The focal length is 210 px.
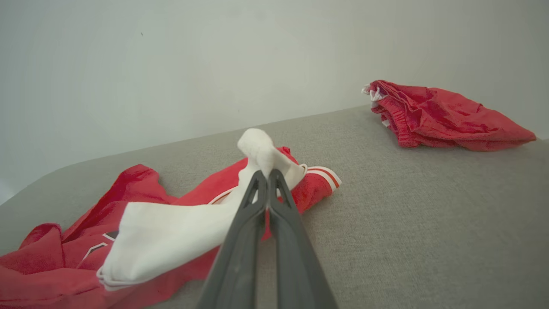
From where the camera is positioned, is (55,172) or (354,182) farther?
(55,172)

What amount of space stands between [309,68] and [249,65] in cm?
16.0

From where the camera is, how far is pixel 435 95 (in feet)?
0.804

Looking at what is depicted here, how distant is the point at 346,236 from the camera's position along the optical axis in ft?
0.639

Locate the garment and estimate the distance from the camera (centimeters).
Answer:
(86, 240), 24.0 centimeters

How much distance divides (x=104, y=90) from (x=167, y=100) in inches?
7.65

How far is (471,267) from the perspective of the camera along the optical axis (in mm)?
151

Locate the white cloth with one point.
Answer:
[261,149]

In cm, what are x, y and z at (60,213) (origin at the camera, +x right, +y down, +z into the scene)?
(-34.7, 7.1, 32.8)

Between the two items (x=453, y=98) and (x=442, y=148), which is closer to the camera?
(x=442, y=148)

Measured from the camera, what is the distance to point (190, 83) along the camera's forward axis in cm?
59.3

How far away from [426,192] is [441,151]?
0.086 meters

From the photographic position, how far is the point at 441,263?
0.159m

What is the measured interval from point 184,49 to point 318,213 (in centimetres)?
56.6

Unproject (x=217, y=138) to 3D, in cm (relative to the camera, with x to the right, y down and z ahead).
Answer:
(-11.8, -6.6, 44.3)

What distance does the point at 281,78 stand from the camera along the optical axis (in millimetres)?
574

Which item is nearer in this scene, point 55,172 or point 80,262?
point 80,262

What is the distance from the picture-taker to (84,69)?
0.587 metres

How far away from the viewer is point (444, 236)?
0.176 meters
